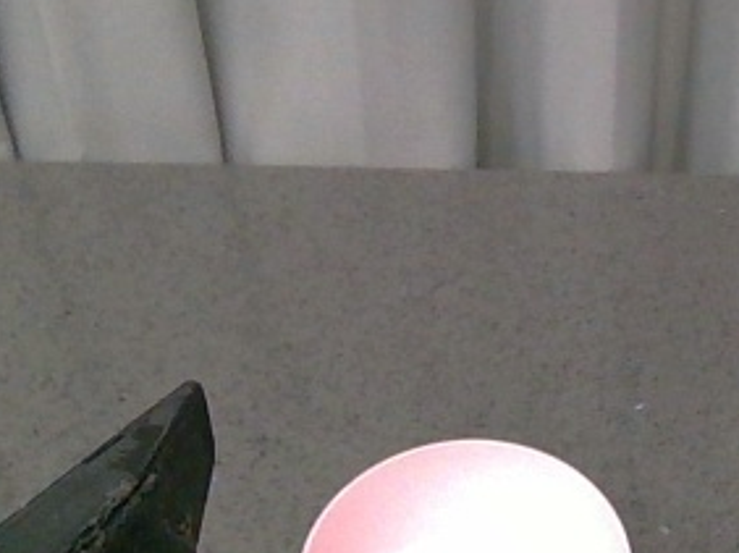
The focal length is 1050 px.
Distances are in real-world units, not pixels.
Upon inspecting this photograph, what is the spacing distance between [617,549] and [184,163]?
1.432 feet

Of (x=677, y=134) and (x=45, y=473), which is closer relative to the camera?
(x=45, y=473)

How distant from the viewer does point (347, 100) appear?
2.235 ft

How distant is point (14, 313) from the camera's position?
60.7 centimetres

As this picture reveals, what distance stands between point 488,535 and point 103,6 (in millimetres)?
404

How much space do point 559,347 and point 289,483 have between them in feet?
0.501

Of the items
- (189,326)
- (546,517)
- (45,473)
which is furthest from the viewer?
(189,326)

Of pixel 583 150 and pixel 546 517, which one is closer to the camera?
pixel 546 517

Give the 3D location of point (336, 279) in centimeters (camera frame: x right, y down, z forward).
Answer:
(-1.7, 0.0, 60.3)

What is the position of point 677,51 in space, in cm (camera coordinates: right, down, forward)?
(20.5, -15.0, 66.7)

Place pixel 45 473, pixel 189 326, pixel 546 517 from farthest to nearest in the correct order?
1. pixel 189 326
2. pixel 45 473
3. pixel 546 517

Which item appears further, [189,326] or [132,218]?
[132,218]

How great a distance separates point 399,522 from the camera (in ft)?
1.429

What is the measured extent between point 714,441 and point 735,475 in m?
0.021

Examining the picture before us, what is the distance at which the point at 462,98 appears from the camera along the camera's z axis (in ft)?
2.221

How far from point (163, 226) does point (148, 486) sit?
1.919 ft

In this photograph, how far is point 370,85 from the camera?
2.203 ft

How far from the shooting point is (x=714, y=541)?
1.427ft

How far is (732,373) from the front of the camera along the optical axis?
51.2 centimetres

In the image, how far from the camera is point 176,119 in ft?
2.315

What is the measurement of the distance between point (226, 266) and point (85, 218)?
11.0 cm

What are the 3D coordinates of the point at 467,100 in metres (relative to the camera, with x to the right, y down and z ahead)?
(0.065, -0.116, 0.681)

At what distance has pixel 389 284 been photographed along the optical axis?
59.7cm
